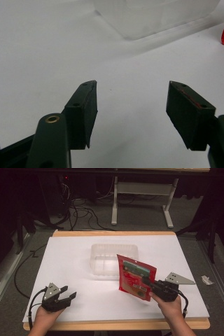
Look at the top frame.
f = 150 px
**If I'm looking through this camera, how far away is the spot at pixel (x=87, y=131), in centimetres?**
~8.0 cm

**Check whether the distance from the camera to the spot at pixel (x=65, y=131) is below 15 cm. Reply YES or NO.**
YES

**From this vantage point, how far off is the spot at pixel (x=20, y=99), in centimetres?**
~18.5 cm

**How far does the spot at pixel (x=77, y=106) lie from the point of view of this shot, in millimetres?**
~72 mm

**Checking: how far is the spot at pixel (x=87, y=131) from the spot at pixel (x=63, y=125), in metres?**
~0.019 m

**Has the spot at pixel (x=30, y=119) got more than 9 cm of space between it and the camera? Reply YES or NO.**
YES

